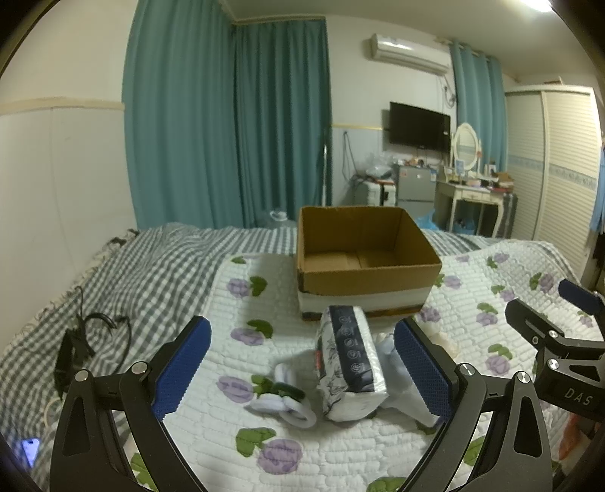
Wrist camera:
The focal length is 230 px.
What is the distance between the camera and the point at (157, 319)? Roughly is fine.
Approx. 30 centimeters
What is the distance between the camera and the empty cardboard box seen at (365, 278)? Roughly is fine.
Approx. 30 centimeters
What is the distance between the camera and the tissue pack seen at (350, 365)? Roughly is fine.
Approx. 20 centimeters
